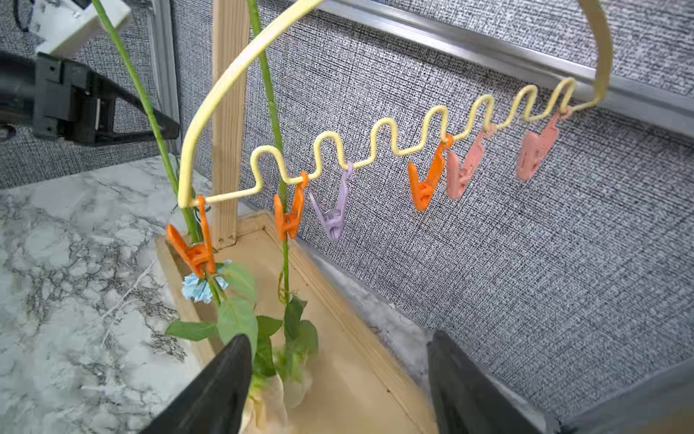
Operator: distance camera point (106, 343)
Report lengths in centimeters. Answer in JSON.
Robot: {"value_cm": 36.7}
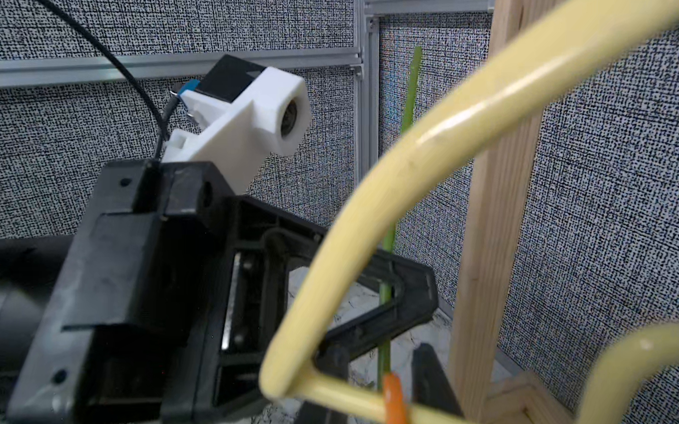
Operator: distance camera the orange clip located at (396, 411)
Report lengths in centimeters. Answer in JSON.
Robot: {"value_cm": 7.4}
